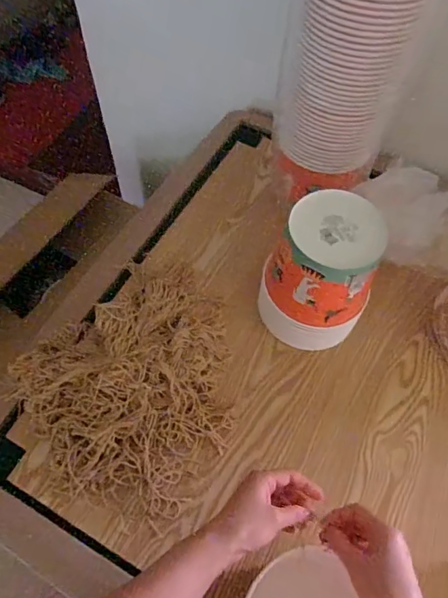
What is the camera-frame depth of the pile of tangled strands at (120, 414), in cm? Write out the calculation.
Edge pixels: (153, 268), (153, 528)
Physical size across the view ≈ 37.6 cm
Apparent size = 528 - 268 = 260 px
Focal length ≈ 440 px
Distance from the camera = focal length × physical size / apparent size = 440 × 37.6 / 260 = 63.6 cm
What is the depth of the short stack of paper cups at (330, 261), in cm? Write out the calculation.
Edge pixels: (345, 190), (293, 347)
Physical size across the view ≈ 23.9 cm
Apparent size = √((345 - 293)² + (347 - 190)²) = 165 px
Distance from the camera = focal length × physical size / apparent size = 440 × 23.9 / 165 = 63.7 cm
